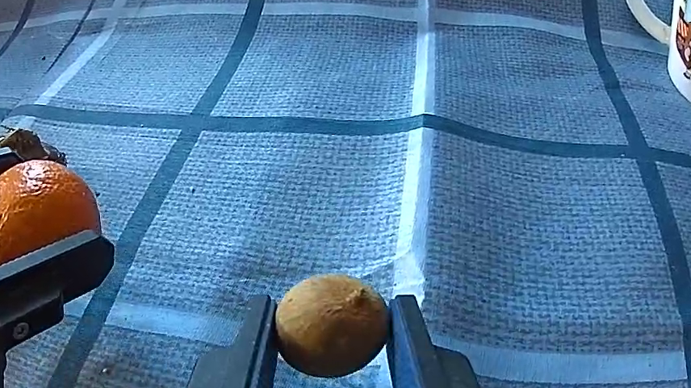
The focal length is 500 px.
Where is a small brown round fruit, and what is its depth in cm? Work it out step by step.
Location: (332, 323)
Edge pixels: (275, 325), (387, 325)
Span in pixels = 387 − 275 = 112 px
Real span ≈ 2.6 cm
Distance from the camera = focal length × real span / span in pixels = 500 × 2.6 / 112 = 11.6 cm
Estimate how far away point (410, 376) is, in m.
0.091
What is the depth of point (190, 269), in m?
0.166
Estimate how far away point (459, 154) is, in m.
0.190
